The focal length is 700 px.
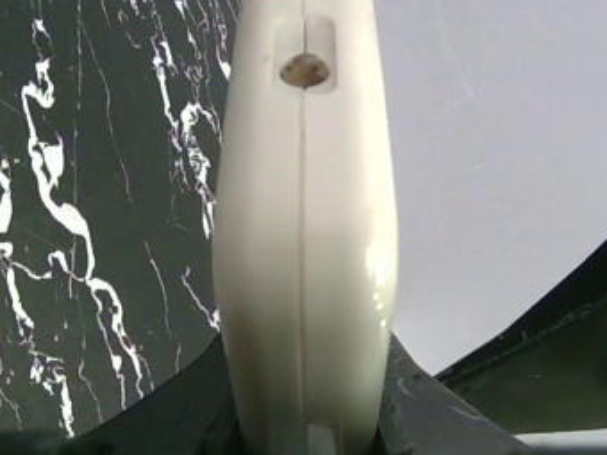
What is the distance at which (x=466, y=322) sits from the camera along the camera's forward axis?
0.752 metres

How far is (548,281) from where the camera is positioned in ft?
2.339

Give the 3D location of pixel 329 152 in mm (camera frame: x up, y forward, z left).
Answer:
(7, 65, -2)

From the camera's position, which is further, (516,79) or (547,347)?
(516,79)

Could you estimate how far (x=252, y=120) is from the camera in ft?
0.225

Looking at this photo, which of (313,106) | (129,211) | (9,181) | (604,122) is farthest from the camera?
(604,122)

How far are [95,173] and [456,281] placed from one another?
493mm

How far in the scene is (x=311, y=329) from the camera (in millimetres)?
61

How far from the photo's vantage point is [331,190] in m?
0.062

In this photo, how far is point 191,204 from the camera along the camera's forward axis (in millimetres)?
418

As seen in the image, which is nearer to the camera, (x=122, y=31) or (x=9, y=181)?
(x=9, y=181)

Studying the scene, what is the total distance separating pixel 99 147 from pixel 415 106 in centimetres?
43.3

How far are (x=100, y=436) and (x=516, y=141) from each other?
2.164ft

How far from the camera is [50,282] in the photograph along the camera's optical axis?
11.55 inches

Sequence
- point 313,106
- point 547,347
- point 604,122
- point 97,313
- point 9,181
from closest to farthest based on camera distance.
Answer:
point 313,106
point 547,347
point 9,181
point 97,313
point 604,122

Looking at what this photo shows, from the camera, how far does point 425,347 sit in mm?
774

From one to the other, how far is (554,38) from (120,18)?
44.4 cm

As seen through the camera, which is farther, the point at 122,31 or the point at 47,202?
the point at 122,31

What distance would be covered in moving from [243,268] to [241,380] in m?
0.015

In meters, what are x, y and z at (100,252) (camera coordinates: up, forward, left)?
(-0.012, 0.328, 0.095)

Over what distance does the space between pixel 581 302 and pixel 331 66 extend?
0.328ft

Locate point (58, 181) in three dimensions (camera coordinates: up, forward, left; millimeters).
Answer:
(20, 307, 107)

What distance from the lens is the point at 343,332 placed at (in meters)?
0.062
